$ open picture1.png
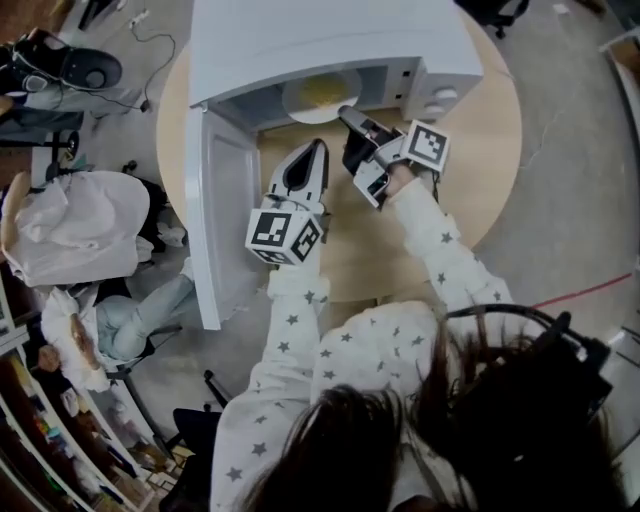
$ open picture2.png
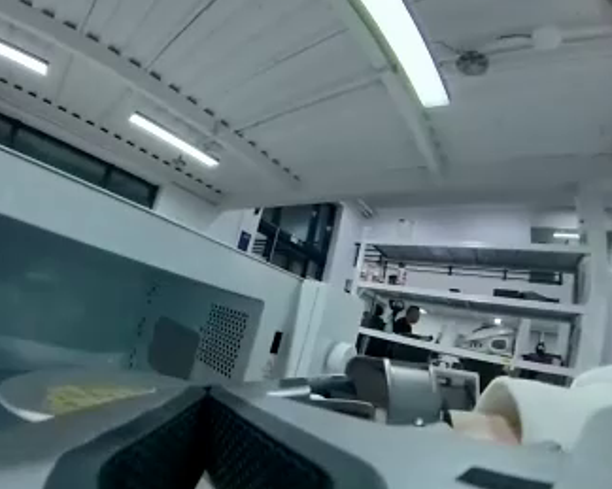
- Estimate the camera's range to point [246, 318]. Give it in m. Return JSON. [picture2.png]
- {"value_m": 0.27}
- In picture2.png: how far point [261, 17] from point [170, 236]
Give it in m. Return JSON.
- {"value_m": 2.27}
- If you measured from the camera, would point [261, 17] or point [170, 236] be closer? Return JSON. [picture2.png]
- {"value": "point [170, 236]"}
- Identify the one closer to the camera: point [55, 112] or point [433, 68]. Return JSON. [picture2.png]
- {"value": "point [433, 68]"}
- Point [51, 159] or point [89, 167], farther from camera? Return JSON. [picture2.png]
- {"value": "point [89, 167]"}
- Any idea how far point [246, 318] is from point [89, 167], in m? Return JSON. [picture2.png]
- {"value_m": 4.40}
